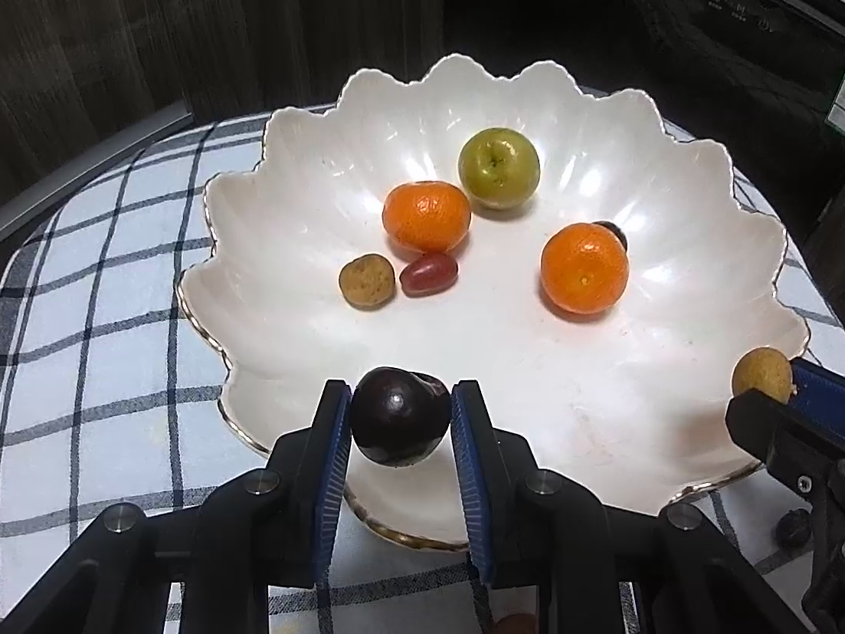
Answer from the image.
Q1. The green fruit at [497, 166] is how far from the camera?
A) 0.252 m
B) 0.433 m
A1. A)

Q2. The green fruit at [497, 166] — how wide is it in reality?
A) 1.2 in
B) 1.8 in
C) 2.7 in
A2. B)

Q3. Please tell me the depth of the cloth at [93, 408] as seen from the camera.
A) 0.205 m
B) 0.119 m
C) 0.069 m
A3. A)

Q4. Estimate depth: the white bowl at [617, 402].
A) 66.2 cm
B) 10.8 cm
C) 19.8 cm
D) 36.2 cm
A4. C)

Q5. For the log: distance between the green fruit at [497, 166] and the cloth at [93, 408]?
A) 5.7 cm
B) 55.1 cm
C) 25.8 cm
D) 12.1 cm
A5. C)

